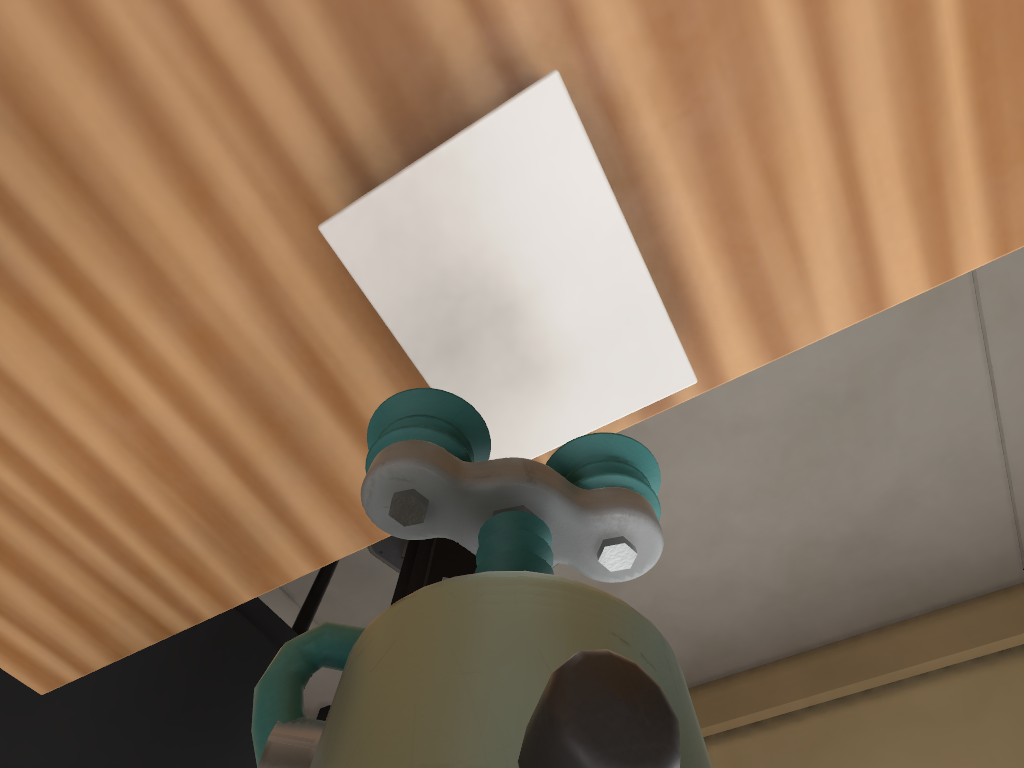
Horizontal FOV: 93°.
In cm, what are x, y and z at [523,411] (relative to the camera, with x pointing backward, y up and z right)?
(-29.5, -1.7, 0.7)

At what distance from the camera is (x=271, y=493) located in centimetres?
38.7

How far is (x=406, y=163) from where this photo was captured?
0.928 feet

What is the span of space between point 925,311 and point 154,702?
1733 millimetres

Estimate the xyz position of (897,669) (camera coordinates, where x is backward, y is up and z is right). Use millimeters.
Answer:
(-1533, -899, 1213)

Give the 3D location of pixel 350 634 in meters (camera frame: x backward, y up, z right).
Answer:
(-0.074, -0.038, -0.025)

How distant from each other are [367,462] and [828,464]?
1575 millimetres

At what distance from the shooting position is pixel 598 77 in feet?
0.863

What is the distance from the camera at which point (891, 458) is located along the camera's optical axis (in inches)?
53.59

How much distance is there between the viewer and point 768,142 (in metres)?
0.275

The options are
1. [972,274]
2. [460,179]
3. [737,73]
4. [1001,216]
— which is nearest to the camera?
[460,179]

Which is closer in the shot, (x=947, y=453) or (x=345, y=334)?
(x=345, y=334)

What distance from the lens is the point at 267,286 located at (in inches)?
12.41

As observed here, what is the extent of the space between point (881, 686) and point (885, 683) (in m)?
0.038

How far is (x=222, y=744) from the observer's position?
0.790 meters

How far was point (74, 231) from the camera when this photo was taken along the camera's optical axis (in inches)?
11.91

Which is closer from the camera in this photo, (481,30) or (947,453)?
(481,30)

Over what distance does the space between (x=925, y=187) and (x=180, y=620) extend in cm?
66.3

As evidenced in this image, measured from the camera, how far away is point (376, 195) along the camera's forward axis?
24.4cm

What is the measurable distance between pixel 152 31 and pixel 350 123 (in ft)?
0.355

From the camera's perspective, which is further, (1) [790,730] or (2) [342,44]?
(1) [790,730]

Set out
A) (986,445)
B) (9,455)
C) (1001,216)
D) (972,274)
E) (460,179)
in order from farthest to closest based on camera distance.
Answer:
(986,445) → (972,274) → (9,455) → (1001,216) → (460,179)

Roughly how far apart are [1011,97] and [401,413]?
14.49 inches
